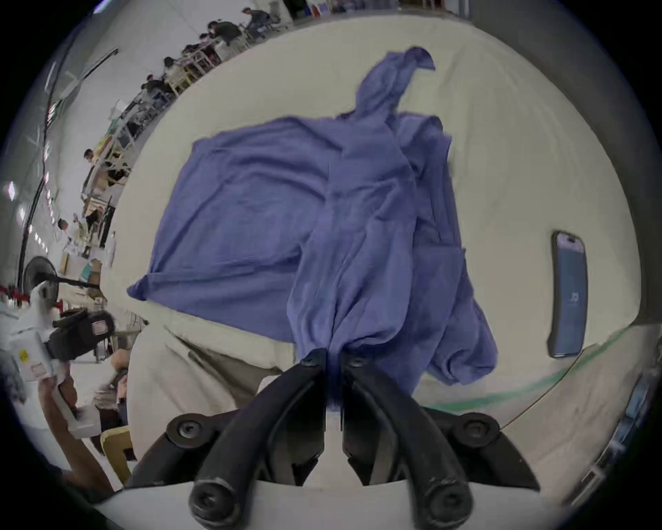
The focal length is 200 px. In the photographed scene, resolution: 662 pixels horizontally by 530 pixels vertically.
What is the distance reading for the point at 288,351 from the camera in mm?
190

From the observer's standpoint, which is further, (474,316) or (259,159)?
(259,159)

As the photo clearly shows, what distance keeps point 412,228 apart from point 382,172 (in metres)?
0.070

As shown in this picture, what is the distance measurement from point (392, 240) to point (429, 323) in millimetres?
81

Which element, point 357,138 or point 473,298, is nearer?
point 473,298

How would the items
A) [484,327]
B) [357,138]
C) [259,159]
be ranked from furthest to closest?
[259,159]
[357,138]
[484,327]

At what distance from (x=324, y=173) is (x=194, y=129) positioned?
521 mm

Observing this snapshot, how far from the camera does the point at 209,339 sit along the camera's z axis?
227 millimetres

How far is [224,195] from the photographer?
26.7 centimetres

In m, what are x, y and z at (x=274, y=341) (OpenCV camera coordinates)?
(-0.060, 0.082, 0.195)

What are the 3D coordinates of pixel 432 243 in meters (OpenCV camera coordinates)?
(0.098, -0.021, 0.172)

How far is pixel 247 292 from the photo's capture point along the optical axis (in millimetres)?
213

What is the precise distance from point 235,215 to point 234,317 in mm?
137

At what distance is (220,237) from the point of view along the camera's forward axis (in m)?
0.248

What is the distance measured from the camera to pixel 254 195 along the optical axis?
0.806 feet

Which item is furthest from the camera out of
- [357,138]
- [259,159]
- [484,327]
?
[259,159]

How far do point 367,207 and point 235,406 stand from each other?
0.330 metres

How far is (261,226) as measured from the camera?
9.01 inches

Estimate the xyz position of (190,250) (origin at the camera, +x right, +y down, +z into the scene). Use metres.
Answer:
(-0.229, -0.024, 0.266)

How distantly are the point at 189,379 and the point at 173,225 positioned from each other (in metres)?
0.286

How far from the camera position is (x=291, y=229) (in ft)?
0.706

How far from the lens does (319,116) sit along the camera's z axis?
25.1cm

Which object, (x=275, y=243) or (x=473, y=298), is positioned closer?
(x=473, y=298)
